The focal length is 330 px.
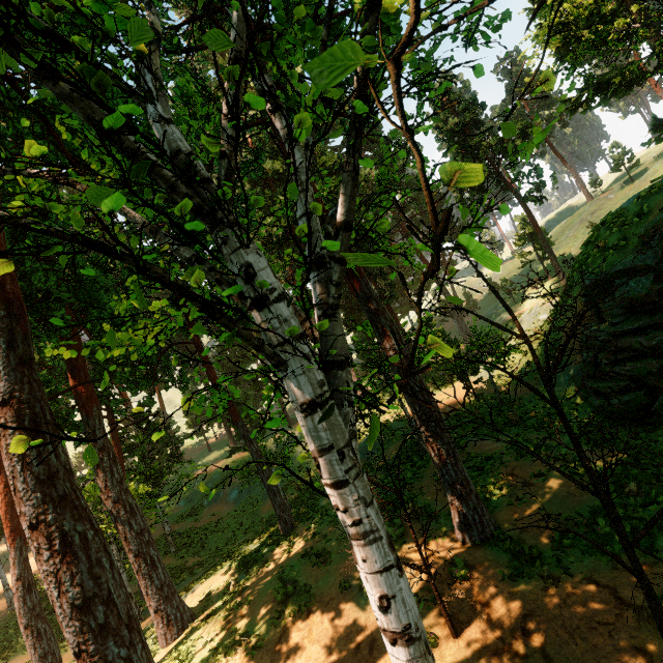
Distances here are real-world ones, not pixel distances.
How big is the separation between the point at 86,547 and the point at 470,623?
28.7 ft

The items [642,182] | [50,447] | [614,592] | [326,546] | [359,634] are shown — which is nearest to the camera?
[50,447]

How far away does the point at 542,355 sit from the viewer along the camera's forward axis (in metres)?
20.8

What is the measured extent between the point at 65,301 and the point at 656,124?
123 ft

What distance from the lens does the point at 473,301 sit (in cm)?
4866

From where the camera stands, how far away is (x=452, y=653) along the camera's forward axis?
7449mm

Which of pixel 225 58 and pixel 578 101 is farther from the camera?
pixel 225 58

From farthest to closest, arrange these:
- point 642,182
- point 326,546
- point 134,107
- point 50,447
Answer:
point 642,182, point 326,546, point 50,447, point 134,107

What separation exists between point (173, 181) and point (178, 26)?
14.7m

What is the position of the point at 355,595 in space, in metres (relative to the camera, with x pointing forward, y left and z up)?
(10.02, -0.74, -7.97)

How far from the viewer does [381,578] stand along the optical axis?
3.90 meters

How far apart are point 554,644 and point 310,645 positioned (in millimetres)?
5966

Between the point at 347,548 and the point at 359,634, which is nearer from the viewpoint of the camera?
the point at 359,634

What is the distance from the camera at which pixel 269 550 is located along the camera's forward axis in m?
14.8

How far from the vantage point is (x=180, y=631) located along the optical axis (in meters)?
12.3

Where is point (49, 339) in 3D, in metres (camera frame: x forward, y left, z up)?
(11.57, 9.85, -0.27)

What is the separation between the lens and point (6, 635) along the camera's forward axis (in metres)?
21.1

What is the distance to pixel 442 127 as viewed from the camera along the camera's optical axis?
31594 mm

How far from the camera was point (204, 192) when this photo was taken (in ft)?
13.9

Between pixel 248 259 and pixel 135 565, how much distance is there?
14285 millimetres

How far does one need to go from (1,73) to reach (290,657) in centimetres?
1239

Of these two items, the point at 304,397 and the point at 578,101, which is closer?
the point at 304,397

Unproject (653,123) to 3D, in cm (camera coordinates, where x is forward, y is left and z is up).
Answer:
(2417, -2345, 1515)
